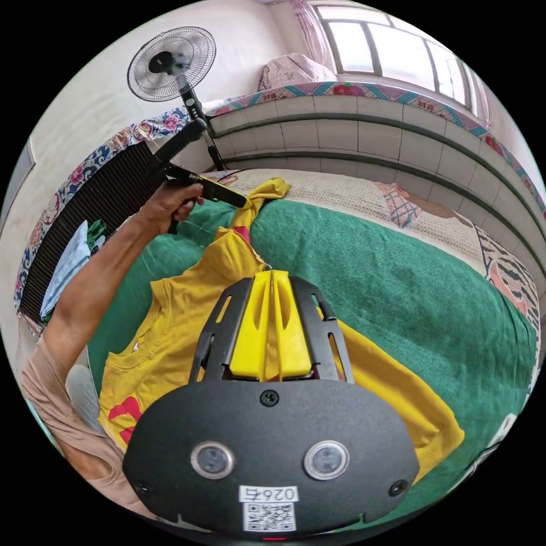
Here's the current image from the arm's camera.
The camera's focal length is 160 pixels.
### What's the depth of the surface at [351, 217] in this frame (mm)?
Somewhere near 337 mm.

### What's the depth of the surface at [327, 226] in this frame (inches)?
13.1 in from the camera.

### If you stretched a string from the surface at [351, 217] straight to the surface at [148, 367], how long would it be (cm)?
57.1 cm or so.

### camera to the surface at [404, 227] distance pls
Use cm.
Maybe 32.4 cm.

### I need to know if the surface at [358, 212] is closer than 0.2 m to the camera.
no

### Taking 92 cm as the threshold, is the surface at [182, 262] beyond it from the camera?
no

